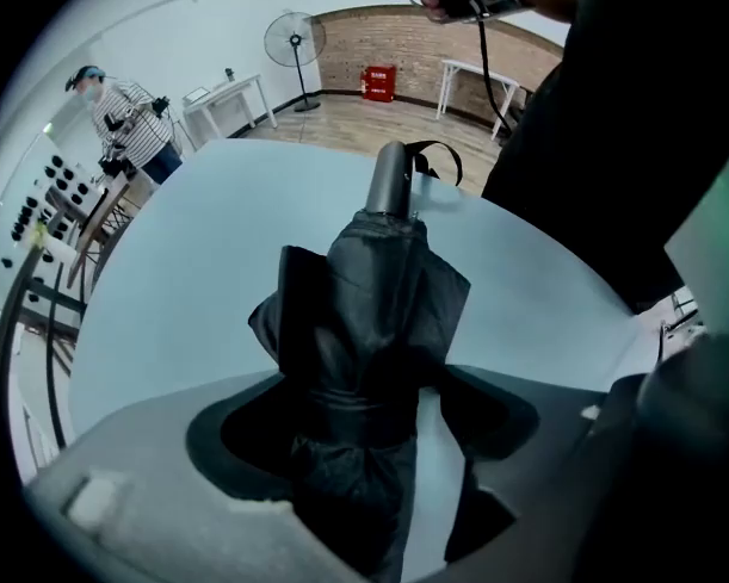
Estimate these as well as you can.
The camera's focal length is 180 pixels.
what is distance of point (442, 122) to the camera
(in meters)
approx. 1.60 metres
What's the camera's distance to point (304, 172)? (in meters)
approx. 0.19 metres
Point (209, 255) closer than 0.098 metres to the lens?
no
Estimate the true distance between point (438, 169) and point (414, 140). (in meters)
approx. 0.56 metres
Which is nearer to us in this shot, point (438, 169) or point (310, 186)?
point (310, 186)
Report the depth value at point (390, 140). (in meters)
approx. 1.44 metres
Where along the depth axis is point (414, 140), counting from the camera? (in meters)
approx. 1.44 metres
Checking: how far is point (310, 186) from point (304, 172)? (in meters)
approx. 0.03 metres
